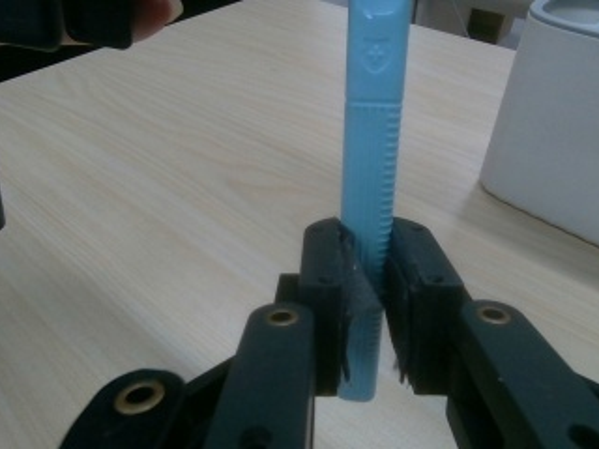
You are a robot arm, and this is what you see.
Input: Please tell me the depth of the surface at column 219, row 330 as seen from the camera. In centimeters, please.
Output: 20.4
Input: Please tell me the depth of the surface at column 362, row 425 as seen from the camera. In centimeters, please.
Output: 16.8
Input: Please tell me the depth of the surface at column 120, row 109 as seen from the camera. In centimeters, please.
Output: 36.0
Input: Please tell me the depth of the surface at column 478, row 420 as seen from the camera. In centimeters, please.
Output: 6.5
